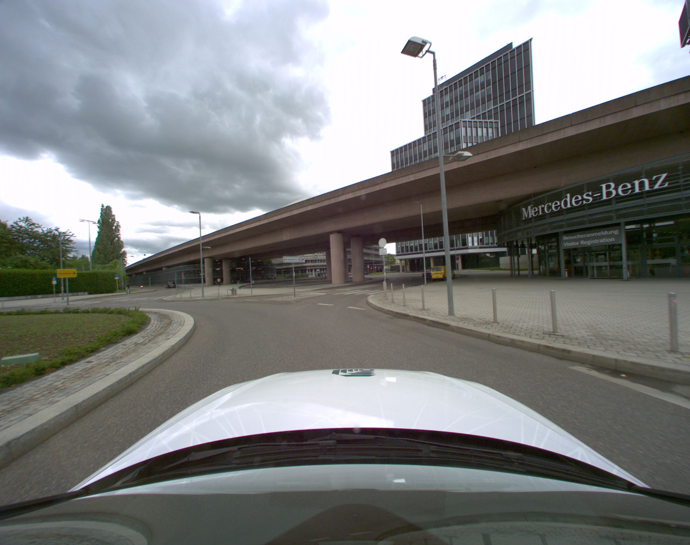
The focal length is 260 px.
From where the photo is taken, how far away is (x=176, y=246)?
73.7 meters

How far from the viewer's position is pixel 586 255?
72.9 feet

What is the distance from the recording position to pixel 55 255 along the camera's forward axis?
131 feet

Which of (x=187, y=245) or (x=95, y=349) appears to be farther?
(x=187, y=245)

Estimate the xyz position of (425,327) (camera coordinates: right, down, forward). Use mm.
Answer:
(2113, 1573, 7206)

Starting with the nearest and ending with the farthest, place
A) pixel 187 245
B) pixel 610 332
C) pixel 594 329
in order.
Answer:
pixel 610 332 → pixel 594 329 → pixel 187 245

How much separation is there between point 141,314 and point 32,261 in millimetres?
47004

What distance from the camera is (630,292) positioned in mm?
11732

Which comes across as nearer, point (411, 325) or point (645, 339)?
point (645, 339)

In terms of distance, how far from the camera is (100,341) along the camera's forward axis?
19.2 ft

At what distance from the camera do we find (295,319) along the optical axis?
965 cm

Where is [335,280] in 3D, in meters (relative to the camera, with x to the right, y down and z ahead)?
(-2.08, 1.38, 38.02)

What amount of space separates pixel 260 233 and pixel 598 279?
48320 millimetres

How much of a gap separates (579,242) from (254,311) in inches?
956

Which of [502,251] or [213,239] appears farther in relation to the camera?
[502,251]

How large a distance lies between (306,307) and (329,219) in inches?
1037

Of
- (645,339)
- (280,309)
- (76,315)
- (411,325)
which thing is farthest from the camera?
(76,315)

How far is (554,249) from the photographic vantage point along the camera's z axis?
25615mm

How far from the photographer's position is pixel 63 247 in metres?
43.4

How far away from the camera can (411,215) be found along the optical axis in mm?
30088

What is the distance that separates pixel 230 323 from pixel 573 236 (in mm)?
25351

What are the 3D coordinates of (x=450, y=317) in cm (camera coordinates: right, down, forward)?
(298, 137, 764)

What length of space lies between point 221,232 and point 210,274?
22992 mm
